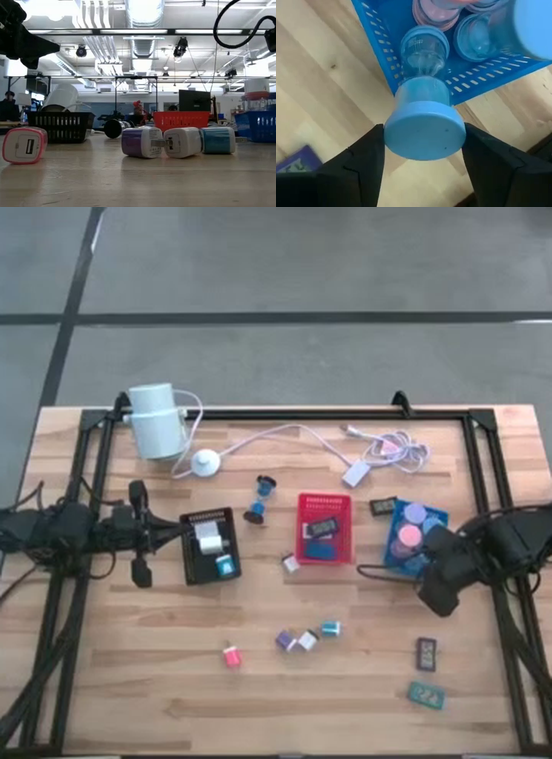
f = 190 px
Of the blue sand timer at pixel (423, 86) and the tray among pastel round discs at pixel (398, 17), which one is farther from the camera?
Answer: tray among pastel round discs
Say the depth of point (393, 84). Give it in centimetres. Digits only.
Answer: 12.8
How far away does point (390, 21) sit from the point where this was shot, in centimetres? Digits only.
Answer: 17.6
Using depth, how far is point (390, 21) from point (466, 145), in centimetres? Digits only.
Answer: 13.6
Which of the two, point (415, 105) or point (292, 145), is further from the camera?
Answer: point (292, 145)
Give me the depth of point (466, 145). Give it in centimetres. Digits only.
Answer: 9.6
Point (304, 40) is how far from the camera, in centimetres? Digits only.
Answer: 17.5
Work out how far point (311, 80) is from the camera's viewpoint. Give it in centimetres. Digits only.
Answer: 18.3
